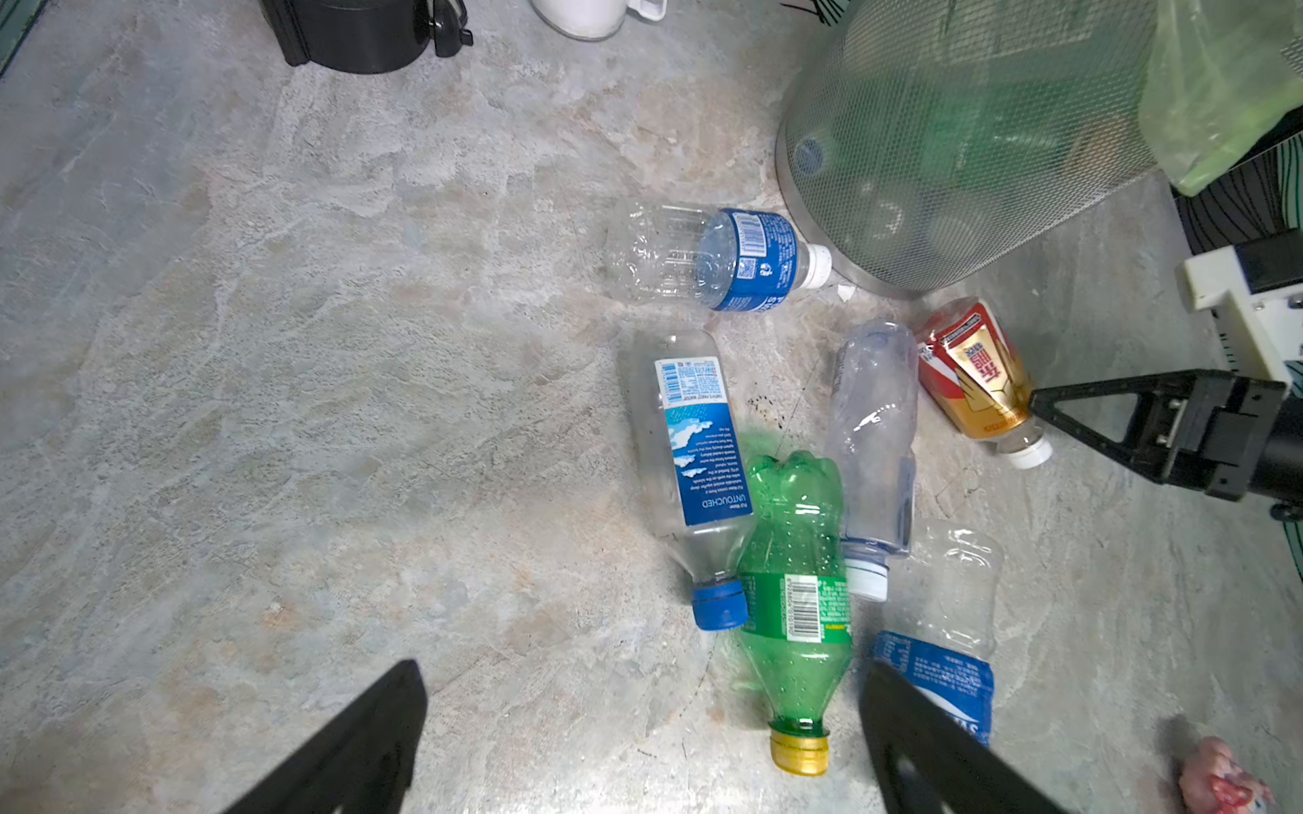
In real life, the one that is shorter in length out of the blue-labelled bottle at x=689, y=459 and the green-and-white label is the green-and-white label.
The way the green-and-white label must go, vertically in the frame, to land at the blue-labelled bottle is up.
